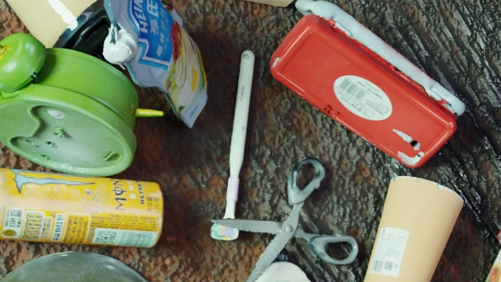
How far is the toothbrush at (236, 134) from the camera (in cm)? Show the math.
Edges: (254, 54), (222, 241)
Actual span across the view ≈ 18.1 cm
Span in the image = sqrt((254 - 222)^2 + (241 - 54)^2) = 190 px
Focal length ≈ 780 px
Distance = focal length * actual span / span in the image = 780 * 18.1 / 190 = 74.3 cm
